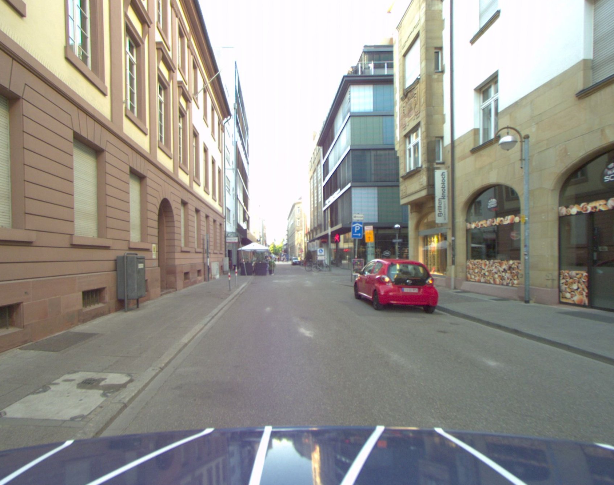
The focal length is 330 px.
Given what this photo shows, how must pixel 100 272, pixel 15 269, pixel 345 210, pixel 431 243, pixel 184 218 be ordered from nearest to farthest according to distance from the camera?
1. pixel 15 269
2. pixel 100 272
3. pixel 184 218
4. pixel 431 243
5. pixel 345 210

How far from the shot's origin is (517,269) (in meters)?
10.9

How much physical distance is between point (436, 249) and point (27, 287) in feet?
51.9

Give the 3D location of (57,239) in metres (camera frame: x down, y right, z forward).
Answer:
(-0.06, -4.78, 5.80)

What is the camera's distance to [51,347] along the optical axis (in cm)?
522

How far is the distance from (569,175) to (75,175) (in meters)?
11.6

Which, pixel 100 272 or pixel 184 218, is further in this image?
pixel 184 218

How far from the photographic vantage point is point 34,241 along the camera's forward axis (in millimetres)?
5189

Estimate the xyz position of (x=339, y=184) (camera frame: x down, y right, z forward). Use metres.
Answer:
(-5.95, 3.15, 35.55)

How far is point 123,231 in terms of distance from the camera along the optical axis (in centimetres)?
862

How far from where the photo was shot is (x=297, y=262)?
57468mm

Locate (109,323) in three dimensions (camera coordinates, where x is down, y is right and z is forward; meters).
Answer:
(1.90, -4.68, 7.20)

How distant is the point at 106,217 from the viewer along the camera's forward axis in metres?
7.63

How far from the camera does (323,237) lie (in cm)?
4320

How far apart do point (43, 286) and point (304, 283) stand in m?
14.4

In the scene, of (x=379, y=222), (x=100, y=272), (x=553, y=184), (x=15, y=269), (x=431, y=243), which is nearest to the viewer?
(x=15, y=269)

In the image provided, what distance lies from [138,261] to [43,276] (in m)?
2.83

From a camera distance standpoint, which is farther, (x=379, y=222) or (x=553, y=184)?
(x=379, y=222)

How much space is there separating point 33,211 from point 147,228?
5207mm

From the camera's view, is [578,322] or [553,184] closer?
[578,322]

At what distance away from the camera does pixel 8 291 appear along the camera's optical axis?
459cm

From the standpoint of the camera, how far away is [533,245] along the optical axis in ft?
32.7

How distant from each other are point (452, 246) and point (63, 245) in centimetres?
1330
